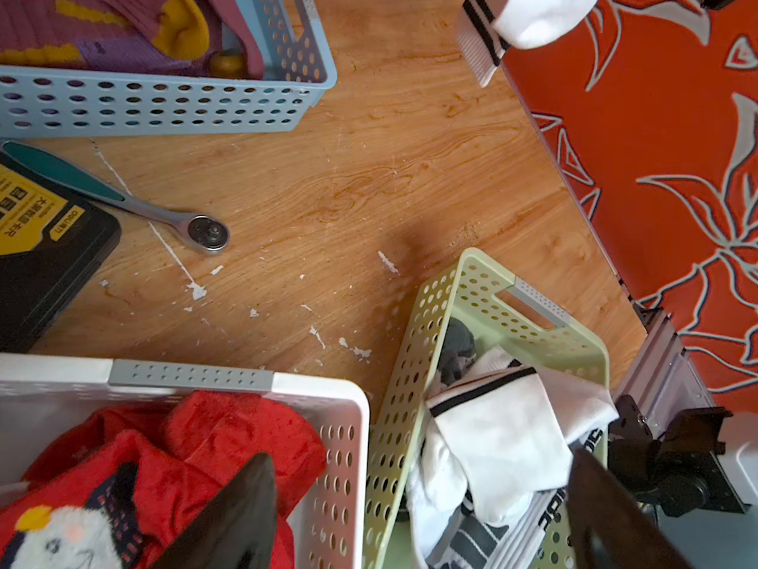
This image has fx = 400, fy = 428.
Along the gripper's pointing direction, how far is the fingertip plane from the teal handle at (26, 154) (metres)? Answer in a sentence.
The approach-axis offset between the TCP and the teal handle at (26, 154) is 0.198 metres.
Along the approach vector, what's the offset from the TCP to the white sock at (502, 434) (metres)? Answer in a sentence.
To be level with the white sock at (502, 434), the gripper must still advance 0.130 metres.
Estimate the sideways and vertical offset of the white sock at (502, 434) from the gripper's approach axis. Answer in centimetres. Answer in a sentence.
The alignment correction needed for the white sock at (502, 434) in the tool frame is 5.8 centimetres right and 15.0 centimetres down.
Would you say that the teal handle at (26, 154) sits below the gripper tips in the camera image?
No.
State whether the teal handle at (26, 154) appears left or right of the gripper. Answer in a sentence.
Measured against the claw, the teal handle at (26, 154) lies left.
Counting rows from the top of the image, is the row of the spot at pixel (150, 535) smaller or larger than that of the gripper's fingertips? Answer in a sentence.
The row number is larger for the spot at pixel (150, 535).
